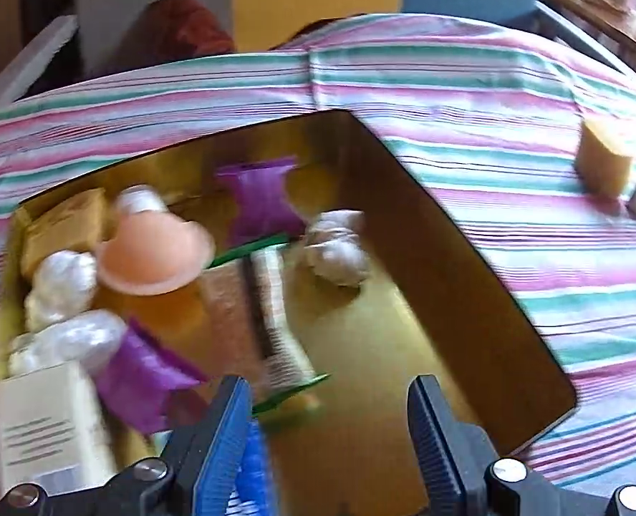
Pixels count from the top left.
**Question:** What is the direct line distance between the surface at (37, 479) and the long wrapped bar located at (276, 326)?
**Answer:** around 13.9 cm

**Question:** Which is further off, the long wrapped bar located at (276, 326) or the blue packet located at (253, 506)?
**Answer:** the long wrapped bar

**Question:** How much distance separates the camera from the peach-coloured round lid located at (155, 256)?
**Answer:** around 24.9 cm

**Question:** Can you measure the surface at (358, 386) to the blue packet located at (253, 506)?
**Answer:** around 9.7 cm

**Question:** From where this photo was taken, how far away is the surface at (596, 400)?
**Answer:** around 22.9 cm

